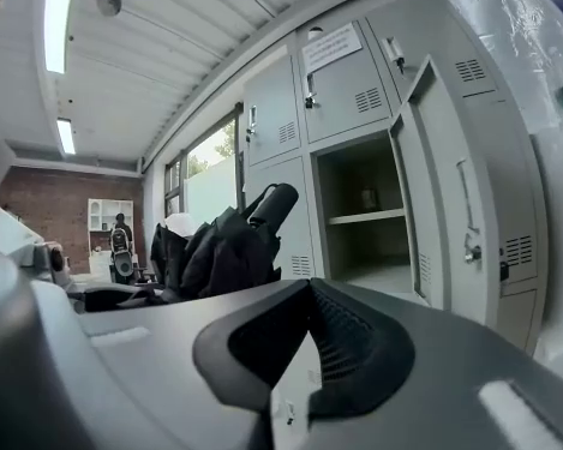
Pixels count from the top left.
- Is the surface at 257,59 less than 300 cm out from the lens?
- yep
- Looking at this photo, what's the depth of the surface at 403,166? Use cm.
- Looks like 34.3 cm.
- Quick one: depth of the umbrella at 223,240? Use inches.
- Estimated at 5.6 in.
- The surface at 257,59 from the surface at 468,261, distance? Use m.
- That's roughly 1.926 m.
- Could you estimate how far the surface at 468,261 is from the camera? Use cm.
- Roughly 15.8 cm from the viewpoint.
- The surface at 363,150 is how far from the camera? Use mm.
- Depth: 498 mm.
